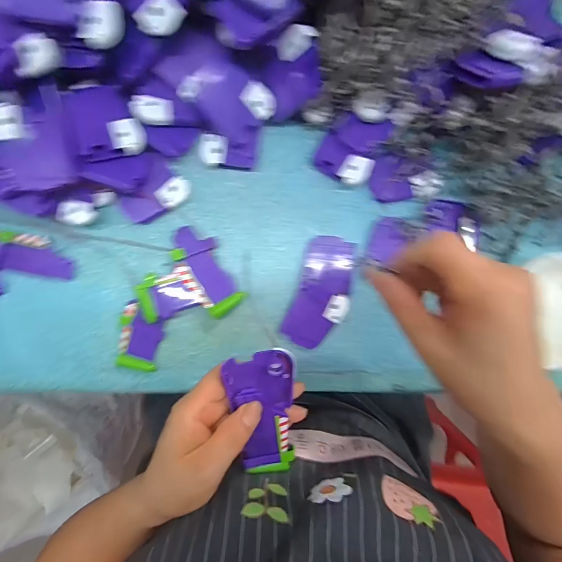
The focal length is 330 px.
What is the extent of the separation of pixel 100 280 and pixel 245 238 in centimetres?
14.8

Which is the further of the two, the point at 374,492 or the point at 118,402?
the point at 118,402

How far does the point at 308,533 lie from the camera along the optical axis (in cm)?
21.0

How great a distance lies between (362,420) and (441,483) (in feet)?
1.433

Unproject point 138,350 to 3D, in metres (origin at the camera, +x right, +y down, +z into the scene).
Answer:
(-0.140, 0.069, 0.307)

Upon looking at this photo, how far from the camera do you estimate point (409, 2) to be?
252mm

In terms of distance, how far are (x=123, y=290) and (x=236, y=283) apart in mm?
111

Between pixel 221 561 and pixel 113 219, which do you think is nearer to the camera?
pixel 221 561

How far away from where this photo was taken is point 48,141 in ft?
0.816

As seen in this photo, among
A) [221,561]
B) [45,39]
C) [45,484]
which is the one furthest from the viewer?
[45,484]

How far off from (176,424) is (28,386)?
7.31 inches

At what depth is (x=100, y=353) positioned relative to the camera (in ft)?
0.999

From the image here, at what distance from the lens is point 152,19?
0.805 feet

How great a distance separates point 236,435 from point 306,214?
8.27 inches

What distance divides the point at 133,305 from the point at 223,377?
134mm

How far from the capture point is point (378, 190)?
32.7cm

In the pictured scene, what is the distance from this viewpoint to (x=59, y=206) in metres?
0.280

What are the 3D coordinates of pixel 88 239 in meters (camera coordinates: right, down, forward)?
(-0.188, -0.039, 0.306)

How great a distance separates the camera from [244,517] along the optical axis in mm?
236

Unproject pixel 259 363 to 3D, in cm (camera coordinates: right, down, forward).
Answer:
(-1.6, 6.0, 23.1)

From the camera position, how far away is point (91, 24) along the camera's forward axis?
232 millimetres

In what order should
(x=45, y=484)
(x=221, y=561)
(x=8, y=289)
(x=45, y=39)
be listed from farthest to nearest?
(x=45, y=484)
(x=8, y=289)
(x=45, y=39)
(x=221, y=561)

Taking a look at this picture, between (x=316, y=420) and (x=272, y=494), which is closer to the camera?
(x=272, y=494)
